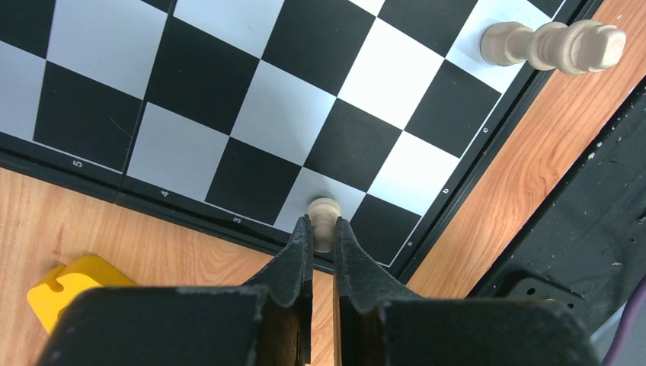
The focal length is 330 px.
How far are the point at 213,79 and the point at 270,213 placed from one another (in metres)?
0.067

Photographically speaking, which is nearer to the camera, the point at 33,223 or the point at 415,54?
the point at 415,54

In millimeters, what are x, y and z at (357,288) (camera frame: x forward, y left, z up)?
(75, -6, -23)

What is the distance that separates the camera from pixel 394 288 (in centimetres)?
7.7

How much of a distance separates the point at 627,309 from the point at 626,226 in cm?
7.1

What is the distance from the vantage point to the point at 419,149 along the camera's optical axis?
6.30 inches

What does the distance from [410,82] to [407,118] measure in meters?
0.016

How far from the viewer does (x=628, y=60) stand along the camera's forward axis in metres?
0.177

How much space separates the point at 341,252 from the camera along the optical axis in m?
0.102

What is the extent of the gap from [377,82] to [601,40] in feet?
0.250

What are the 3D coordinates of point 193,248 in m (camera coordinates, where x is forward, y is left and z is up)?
(0.191, 0.078, -0.036)

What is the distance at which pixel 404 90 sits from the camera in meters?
0.147

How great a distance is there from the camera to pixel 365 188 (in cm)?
16.5

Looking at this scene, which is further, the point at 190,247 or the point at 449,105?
the point at 190,247

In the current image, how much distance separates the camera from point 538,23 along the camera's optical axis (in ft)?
0.468

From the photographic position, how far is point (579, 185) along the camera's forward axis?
0.677ft

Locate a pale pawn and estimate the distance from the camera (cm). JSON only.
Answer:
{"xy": [324, 207], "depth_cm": 15.5}

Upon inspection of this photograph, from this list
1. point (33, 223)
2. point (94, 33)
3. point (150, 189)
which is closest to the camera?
point (94, 33)
